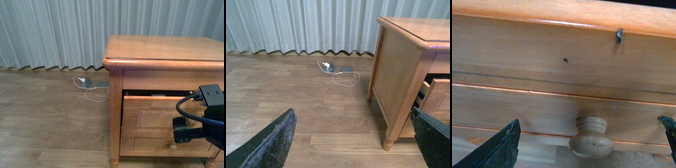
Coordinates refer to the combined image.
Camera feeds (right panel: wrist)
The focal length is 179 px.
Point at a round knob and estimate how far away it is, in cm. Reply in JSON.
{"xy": [592, 138], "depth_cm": 9.1}
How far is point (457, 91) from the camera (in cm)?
9.0
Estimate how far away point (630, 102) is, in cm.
8.8
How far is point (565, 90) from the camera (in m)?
0.08
